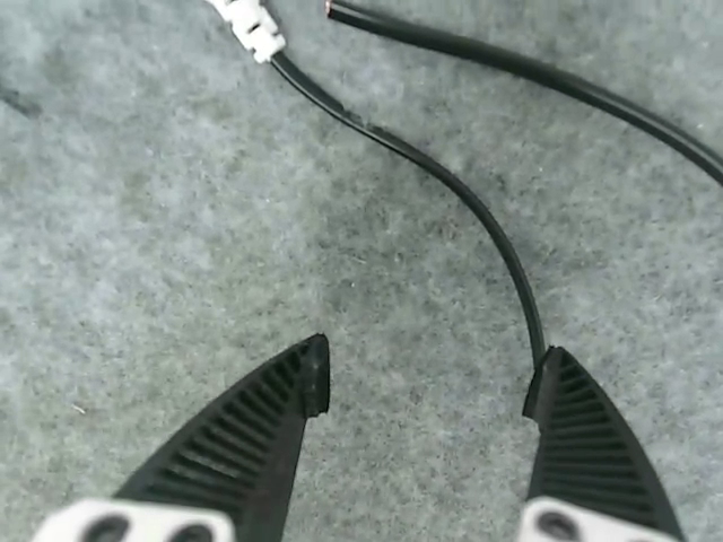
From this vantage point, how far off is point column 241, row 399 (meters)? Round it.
0.10 meters
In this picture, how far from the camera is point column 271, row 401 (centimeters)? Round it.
10 centimeters
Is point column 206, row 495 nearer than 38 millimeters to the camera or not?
no
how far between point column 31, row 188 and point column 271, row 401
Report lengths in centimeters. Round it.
9 centimeters
